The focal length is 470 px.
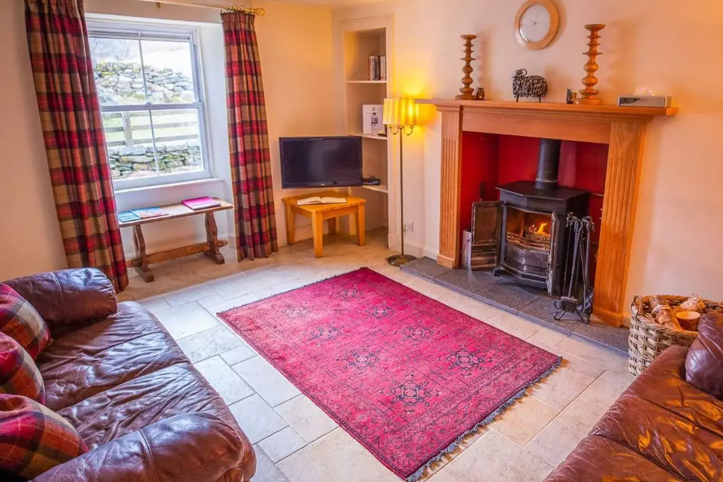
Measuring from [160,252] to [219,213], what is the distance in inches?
25.5

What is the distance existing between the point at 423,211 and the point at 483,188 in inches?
24.9

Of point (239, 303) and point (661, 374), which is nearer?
point (661, 374)

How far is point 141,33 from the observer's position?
4.12 meters

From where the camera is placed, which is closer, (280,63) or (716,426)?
(716,426)

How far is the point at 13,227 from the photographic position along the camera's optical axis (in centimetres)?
366

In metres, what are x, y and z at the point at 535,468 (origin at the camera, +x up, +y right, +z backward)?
(-0.98, 0.76, -2.02)

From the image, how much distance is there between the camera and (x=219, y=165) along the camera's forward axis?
466 cm

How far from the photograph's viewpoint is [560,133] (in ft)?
9.87

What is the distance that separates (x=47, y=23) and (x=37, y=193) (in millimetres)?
1187

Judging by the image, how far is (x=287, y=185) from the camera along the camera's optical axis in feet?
15.2

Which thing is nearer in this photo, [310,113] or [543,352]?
[543,352]

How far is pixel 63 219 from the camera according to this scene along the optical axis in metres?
3.72

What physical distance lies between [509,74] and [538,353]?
77.7 inches

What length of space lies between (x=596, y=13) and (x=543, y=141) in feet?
3.03

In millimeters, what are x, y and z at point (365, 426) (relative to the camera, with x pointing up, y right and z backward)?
(-885, 33, -2339)

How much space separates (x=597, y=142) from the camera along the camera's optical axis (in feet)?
9.19

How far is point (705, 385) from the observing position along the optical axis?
67.2 inches

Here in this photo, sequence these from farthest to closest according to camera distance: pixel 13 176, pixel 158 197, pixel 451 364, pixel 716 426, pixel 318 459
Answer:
pixel 158 197 > pixel 13 176 > pixel 451 364 > pixel 318 459 > pixel 716 426

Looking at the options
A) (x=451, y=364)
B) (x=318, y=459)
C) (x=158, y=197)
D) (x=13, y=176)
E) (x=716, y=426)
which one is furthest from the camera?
(x=158, y=197)

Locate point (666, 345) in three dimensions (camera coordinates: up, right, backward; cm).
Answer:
(-53, 156, -225)

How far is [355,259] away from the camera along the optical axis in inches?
177

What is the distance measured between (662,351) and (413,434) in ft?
4.34
